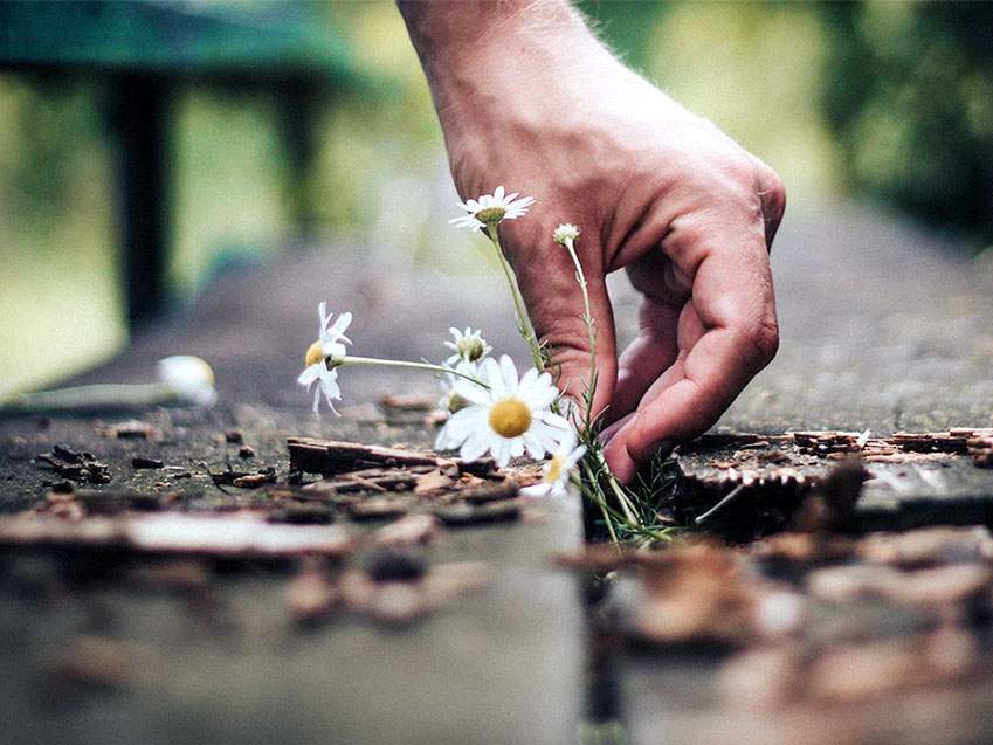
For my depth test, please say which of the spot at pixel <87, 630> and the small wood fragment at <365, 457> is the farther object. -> small wood fragment at <365, 457>
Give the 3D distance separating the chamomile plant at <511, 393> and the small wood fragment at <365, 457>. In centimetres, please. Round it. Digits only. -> 5
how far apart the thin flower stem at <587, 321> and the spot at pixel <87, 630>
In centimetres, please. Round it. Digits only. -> 18
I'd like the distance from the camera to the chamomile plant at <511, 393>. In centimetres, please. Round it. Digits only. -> 42
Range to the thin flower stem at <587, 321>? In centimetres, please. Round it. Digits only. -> 46
